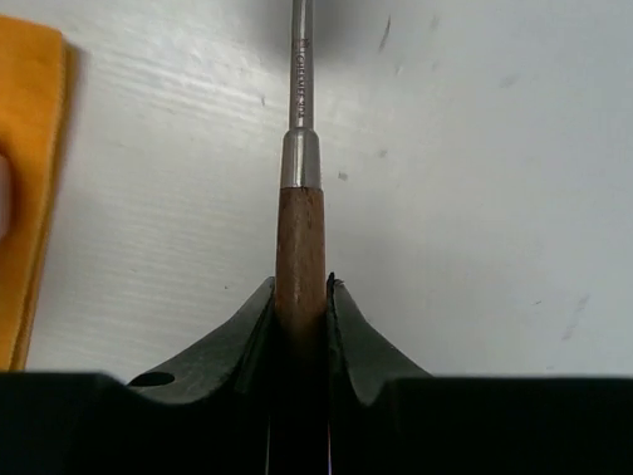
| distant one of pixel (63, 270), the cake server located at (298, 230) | pixel (63, 270) |
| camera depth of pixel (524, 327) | 25.0cm |
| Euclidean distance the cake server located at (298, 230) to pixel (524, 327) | 18.4cm |
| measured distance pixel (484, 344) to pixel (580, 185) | 9.3cm |
